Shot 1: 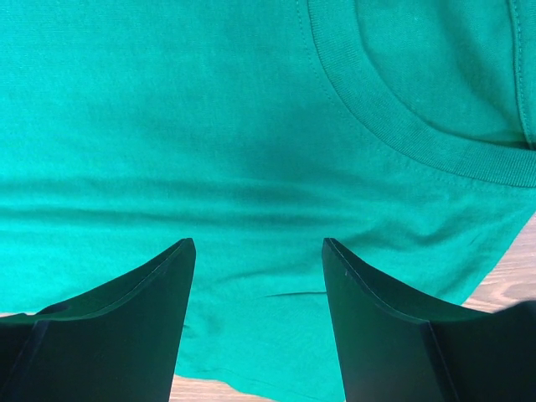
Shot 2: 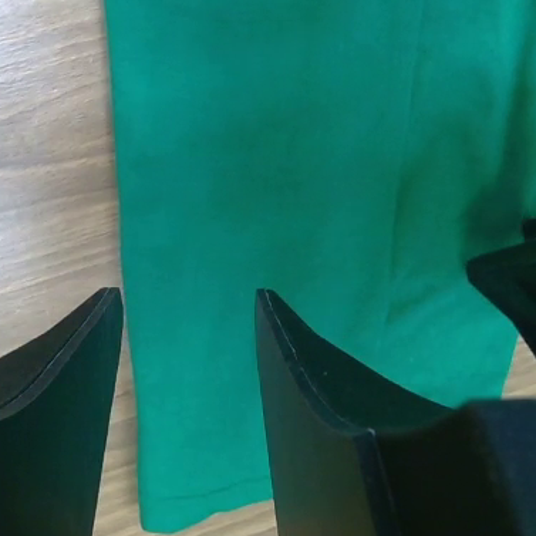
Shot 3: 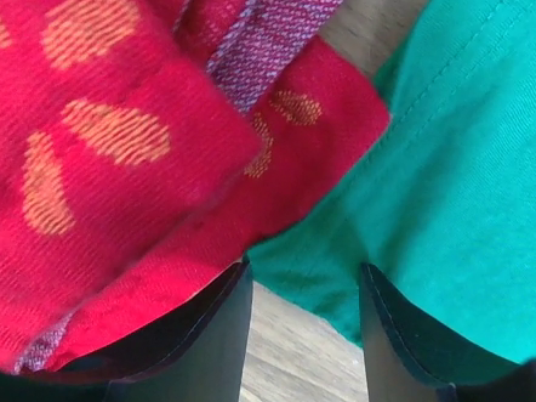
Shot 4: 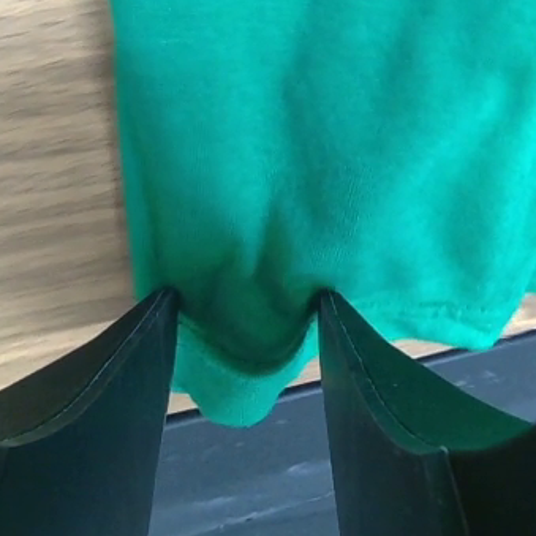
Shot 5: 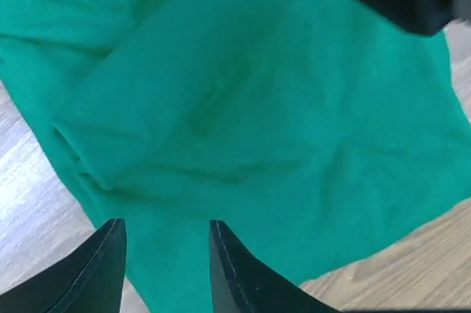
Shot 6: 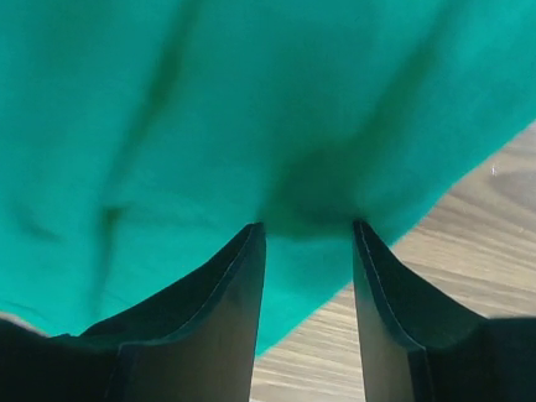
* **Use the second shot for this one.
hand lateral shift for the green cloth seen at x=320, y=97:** 0.048 m right.
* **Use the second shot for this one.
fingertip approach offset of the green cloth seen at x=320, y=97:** 0.091 m.
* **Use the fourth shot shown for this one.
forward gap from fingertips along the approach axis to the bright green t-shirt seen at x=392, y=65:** 0.030 m.
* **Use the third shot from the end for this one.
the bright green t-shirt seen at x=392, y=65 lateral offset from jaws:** 0.033 m right.
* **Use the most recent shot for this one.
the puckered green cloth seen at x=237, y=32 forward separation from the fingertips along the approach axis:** 0.016 m.
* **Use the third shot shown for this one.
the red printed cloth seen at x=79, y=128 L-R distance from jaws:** 0.029 m left.
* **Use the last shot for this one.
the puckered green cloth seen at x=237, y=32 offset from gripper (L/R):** 0.015 m left.
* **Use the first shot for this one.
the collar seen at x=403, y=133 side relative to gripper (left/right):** Right.
